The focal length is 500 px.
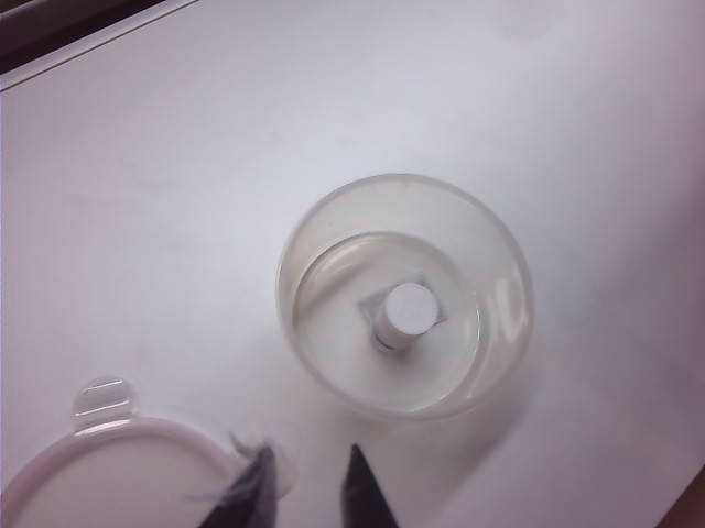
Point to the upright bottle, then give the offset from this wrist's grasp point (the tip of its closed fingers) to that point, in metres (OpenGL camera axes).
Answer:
(404, 312), offset (0.035, 0.010, -0.200)

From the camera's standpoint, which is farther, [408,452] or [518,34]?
[518,34]

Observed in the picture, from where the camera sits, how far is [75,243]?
353 mm

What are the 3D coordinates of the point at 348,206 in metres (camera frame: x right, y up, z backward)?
(-0.010, 0.045, -0.383)

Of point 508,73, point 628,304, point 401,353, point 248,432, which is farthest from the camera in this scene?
point 508,73

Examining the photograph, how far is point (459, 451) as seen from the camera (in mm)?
336

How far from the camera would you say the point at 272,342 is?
0.35 metres

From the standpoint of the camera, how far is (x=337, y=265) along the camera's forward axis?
372 mm

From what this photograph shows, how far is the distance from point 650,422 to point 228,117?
0.39 metres

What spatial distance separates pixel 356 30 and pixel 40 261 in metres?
0.32

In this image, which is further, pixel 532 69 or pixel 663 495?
pixel 532 69

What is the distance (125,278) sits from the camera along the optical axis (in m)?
0.35

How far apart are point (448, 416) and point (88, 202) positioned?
0.980ft

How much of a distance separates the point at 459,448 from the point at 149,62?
38.5cm

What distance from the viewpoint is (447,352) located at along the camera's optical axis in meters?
0.36

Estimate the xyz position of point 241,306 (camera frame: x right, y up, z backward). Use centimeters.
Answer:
(-8.5, -2.9, -35.2)

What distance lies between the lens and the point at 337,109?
422 mm

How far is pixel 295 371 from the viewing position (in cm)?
34.1
